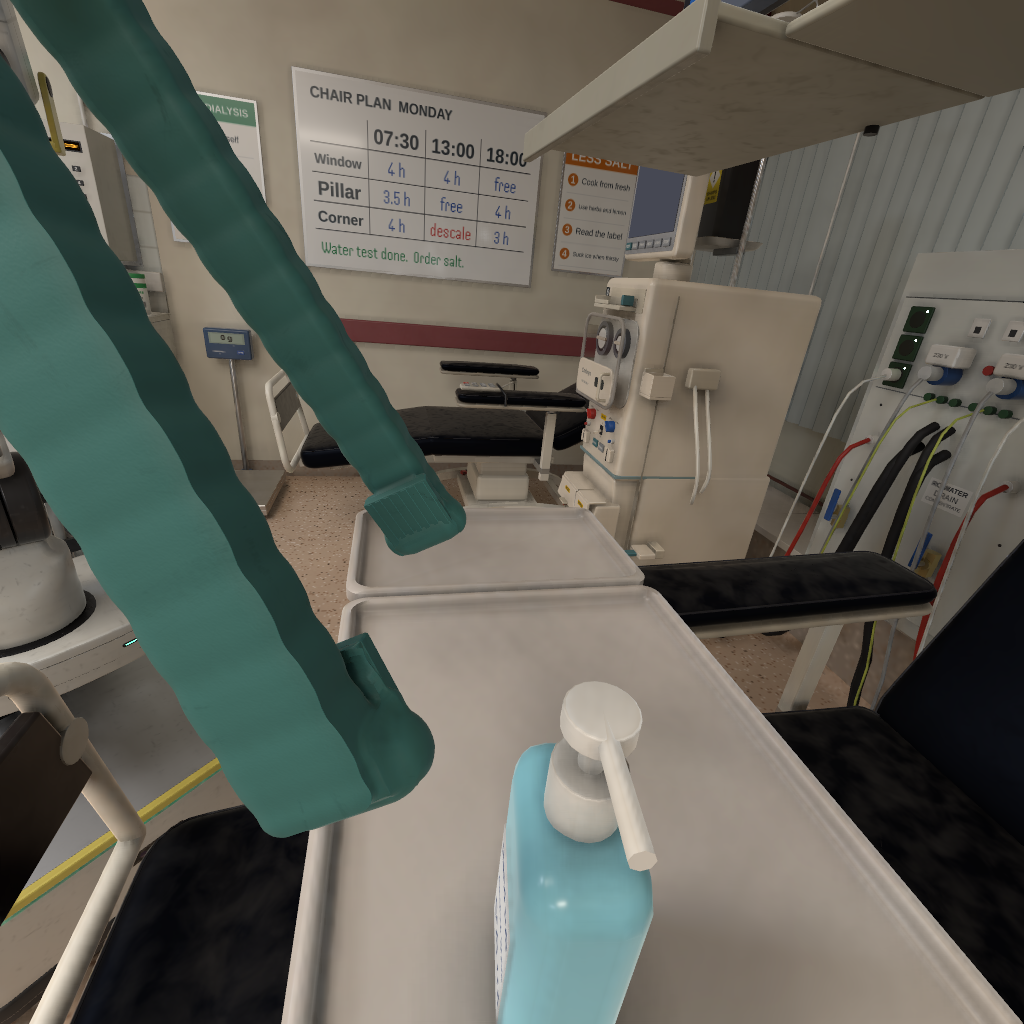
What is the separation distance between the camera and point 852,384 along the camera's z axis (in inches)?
77.80

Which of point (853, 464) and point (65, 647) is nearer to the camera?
point (65, 647)

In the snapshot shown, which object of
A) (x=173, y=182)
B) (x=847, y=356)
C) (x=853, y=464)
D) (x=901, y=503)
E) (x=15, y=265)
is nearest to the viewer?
(x=15, y=265)

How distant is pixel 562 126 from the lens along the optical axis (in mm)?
680

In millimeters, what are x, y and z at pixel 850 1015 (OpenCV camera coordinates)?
(170, 253, 251)

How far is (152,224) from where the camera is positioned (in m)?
2.438

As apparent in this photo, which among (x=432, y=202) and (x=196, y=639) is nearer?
(x=196, y=639)

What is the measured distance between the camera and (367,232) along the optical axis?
2630 mm

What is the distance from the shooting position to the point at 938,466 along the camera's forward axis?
1.343 meters

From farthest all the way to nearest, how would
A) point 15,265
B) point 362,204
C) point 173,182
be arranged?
point 362,204 > point 173,182 > point 15,265

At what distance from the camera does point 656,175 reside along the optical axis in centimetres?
143.4

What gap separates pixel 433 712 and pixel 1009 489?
1.454 m

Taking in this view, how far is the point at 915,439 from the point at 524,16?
2648 millimetres

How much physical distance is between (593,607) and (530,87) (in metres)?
2.994

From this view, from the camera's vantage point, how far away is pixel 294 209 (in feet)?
8.313

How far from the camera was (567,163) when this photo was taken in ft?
8.838

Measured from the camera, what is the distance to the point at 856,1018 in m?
0.250

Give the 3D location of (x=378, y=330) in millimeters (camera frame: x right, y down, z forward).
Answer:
(-755, -1026, 2829)

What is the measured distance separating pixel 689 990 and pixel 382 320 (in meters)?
3.016

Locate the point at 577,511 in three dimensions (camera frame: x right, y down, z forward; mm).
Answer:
(101, -1, 775)

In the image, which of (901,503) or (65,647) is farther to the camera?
(901,503)

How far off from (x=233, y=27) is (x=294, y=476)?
211.6 cm

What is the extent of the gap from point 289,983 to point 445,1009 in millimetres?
75
